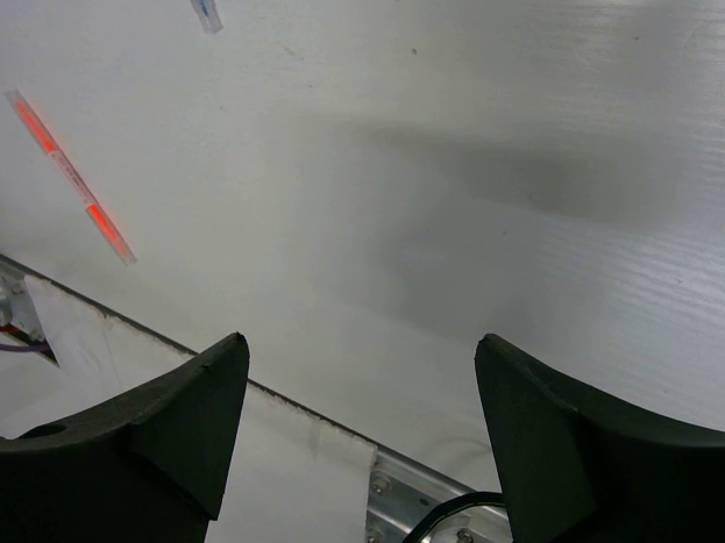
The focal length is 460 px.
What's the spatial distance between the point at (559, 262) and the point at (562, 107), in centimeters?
6 centimetres
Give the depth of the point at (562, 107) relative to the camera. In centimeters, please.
17 centimetres
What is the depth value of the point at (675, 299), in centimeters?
17 centimetres
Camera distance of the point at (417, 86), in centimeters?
19 centimetres
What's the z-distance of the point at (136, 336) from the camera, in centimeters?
40 centimetres
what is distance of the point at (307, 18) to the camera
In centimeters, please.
20 centimetres
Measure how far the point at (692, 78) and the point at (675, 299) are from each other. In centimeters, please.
8 centimetres
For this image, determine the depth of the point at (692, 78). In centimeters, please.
15 centimetres
